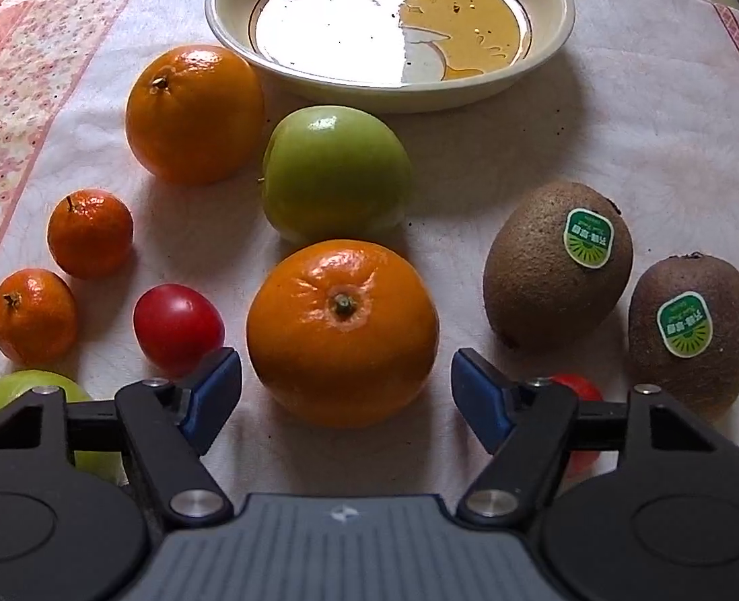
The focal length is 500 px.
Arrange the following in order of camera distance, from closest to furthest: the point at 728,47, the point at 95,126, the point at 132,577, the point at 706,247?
the point at 132,577 < the point at 706,247 < the point at 95,126 < the point at 728,47

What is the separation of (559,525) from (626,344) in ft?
0.463

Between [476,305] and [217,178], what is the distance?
0.380ft

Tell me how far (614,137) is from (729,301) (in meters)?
0.115

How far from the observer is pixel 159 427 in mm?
77

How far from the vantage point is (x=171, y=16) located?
0.268m

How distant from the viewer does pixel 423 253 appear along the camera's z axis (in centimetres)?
19.2

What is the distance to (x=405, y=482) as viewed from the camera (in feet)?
0.512

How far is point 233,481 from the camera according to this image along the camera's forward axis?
15.6 cm

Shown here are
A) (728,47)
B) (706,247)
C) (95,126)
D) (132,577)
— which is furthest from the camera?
(728,47)

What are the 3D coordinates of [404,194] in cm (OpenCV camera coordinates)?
(1.2, -3.6, 17.0)

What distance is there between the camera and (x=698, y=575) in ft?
0.136

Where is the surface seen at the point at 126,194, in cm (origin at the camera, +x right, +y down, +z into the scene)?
(-11.1, -4.6, 20.7)

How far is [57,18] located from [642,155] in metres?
0.402

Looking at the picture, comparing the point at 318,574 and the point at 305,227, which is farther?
the point at 305,227

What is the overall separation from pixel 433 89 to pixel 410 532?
0.552ft

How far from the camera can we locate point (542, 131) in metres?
0.219

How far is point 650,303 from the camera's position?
0.151m

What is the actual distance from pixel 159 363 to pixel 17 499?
4.50 inches

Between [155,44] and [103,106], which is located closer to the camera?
[103,106]

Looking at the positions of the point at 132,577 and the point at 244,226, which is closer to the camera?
the point at 132,577

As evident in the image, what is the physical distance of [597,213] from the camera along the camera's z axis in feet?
0.507

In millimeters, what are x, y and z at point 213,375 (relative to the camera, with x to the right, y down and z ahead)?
(-35, 18, 110)
